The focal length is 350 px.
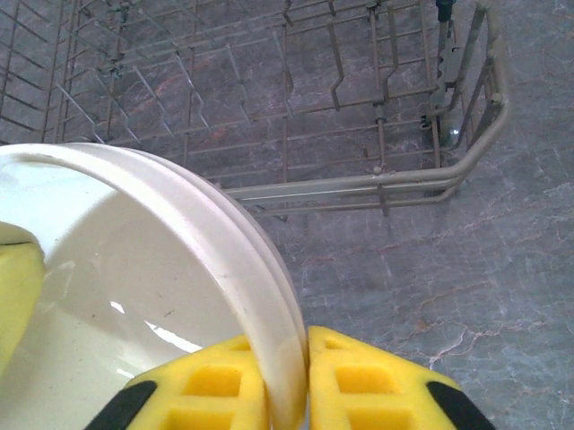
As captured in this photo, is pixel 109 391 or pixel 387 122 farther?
pixel 387 122

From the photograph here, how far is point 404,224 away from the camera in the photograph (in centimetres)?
31.6

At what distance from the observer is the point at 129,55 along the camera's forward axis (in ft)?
1.541

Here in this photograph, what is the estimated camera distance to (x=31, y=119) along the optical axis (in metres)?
0.502

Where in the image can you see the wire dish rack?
(359,107)

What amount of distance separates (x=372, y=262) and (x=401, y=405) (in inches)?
10.44

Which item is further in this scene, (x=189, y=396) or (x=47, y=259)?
(x=47, y=259)

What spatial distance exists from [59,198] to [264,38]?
1.164 ft

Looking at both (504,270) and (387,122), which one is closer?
(504,270)

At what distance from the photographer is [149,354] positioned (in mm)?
131

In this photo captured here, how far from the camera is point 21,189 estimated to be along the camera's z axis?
10.0cm

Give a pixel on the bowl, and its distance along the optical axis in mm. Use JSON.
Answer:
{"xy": [134, 269], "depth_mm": 126}

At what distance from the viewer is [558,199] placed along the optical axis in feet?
0.930

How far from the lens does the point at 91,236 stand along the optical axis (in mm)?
120

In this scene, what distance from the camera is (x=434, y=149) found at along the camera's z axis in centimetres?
31.9

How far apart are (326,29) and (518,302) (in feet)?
1.076

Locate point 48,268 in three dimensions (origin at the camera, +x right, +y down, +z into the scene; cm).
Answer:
(-8.8, 2.0, 12.6)

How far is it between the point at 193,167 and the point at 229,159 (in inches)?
1.79

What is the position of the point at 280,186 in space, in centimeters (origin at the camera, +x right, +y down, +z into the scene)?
(-0.6, -1.4, 19.0)
